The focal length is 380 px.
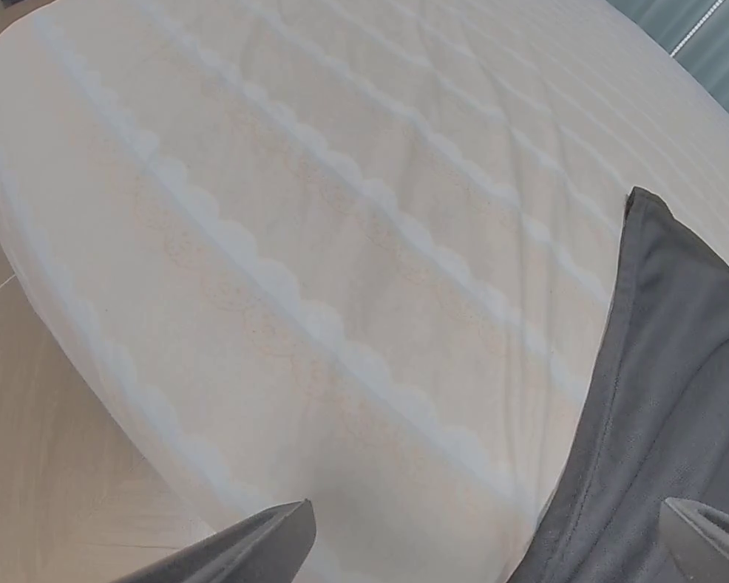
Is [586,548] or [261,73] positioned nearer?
[586,548]

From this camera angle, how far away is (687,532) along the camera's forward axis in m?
0.056

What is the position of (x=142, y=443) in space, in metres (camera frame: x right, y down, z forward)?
(-0.108, 0.067, 0.170)

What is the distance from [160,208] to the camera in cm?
19.0

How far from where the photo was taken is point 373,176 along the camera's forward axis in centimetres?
22.8

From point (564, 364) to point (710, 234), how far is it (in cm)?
32.1

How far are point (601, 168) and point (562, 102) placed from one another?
0.334 feet

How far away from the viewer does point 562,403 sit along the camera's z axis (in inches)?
7.11

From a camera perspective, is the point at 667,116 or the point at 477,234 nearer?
the point at 477,234

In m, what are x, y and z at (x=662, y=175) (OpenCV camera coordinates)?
(0.330, -0.145, 0.345)

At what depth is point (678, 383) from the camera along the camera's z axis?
0.643 feet

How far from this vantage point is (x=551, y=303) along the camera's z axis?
0.213 m

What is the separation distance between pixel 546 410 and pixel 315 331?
12.2cm

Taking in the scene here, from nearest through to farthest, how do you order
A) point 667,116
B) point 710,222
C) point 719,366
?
point 719,366 < point 710,222 < point 667,116

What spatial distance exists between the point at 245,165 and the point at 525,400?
19.4cm

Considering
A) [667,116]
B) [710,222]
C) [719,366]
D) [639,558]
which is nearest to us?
[639,558]

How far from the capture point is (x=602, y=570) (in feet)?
0.432

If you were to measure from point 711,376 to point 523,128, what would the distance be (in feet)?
0.851

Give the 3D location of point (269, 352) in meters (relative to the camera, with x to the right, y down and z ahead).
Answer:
(-0.041, 0.026, 0.168)

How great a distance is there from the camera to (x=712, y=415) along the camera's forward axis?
0.611 ft

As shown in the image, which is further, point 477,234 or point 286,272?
point 477,234

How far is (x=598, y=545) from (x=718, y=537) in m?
0.125

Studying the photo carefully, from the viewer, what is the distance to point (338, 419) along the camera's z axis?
0.160 metres
